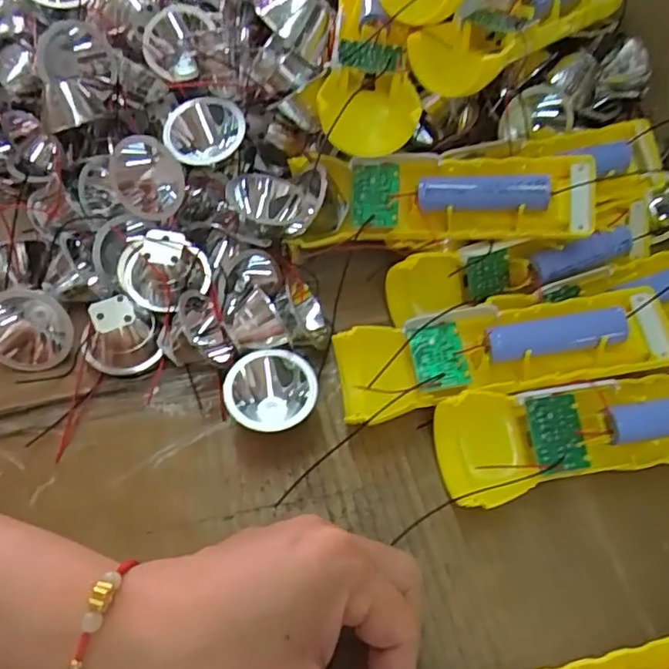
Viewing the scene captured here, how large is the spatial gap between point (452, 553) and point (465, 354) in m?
0.090

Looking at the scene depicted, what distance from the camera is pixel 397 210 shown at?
0.308 metres

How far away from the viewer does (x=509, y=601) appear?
0.257 meters

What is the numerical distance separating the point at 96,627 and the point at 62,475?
5.29 inches

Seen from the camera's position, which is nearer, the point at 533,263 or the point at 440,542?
the point at 440,542

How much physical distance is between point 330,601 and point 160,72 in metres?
0.291

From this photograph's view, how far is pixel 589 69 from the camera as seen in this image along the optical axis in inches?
13.15

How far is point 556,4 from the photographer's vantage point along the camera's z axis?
32.1 centimetres

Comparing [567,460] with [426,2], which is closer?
[567,460]

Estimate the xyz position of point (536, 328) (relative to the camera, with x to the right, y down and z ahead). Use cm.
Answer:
(9.4, -0.3, 28.3)

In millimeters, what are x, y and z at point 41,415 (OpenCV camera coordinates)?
(-149, 41, 307)

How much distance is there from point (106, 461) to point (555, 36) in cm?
31.5

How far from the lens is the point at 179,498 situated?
0.943 ft

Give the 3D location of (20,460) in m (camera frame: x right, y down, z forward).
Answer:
(-0.155, 0.062, 0.298)

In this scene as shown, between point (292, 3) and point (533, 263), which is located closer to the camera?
point (292, 3)

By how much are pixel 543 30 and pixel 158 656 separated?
32.3cm

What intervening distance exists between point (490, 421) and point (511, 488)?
1.21 inches

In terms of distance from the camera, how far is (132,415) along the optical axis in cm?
31.3

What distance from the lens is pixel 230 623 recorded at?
181 mm

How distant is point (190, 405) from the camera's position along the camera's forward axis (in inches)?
12.42

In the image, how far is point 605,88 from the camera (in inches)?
13.87
